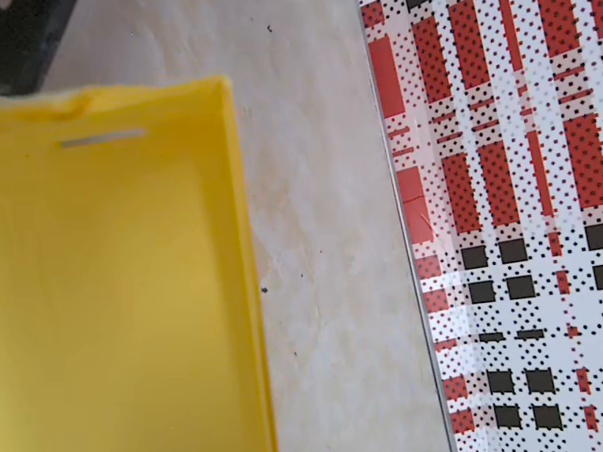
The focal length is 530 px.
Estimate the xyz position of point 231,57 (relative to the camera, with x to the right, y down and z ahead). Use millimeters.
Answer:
(-40, -88, 303)

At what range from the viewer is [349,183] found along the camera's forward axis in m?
0.39

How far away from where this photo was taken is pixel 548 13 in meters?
0.43

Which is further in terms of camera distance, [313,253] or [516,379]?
[516,379]

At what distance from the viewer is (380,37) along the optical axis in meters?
0.51

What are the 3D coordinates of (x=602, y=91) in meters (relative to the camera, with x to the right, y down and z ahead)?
(0.225, -0.093, 0.419)

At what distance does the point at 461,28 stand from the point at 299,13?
16.9 cm

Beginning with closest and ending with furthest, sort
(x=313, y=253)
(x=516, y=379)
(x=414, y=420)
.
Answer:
(x=313, y=253)
(x=414, y=420)
(x=516, y=379)

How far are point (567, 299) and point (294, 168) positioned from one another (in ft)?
0.88

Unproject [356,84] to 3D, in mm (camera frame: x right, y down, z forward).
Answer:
(42, -102, 426)

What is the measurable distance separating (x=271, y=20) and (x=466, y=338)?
319mm

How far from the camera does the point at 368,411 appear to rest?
1.149 ft

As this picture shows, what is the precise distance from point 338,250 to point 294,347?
0.08m

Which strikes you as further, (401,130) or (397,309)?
(401,130)

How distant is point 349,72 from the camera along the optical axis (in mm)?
420

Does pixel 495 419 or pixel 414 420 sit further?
pixel 495 419

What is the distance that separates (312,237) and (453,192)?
0.21 metres

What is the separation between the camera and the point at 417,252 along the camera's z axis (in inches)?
19.96

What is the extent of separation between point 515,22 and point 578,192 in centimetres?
13.7

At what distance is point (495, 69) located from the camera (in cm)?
46.2

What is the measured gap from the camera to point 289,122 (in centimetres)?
33.8

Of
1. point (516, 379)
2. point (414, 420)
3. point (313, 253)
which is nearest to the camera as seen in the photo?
point (313, 253)

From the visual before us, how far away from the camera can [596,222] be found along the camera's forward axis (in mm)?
432
